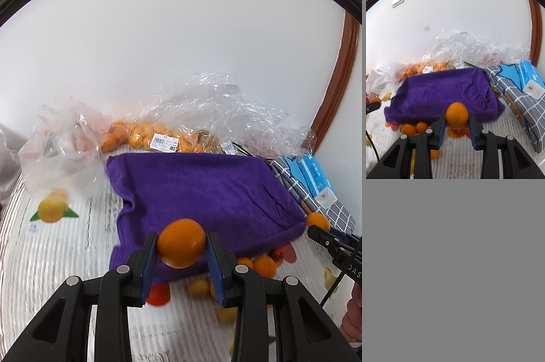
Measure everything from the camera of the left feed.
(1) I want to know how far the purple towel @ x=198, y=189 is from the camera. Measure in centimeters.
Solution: around 31.4 cm
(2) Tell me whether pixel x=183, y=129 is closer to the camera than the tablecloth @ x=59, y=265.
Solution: nope
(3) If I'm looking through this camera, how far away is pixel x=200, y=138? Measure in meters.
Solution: around 0.406 m
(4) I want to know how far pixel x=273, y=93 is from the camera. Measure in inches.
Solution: around 17.4 in
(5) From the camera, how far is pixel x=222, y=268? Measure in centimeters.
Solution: around 7.3 cm
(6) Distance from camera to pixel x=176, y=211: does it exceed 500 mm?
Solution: nope
